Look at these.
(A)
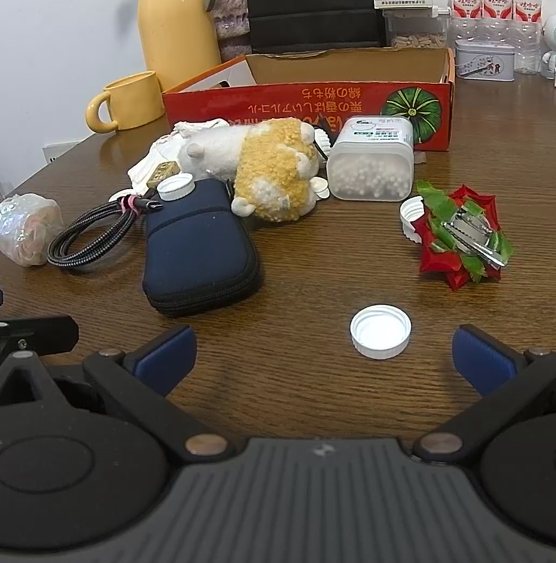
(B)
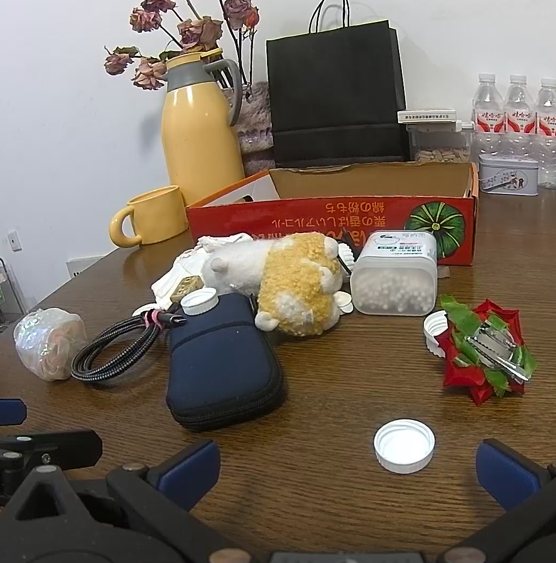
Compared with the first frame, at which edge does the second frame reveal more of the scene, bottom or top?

top

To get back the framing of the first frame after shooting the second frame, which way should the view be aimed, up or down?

down

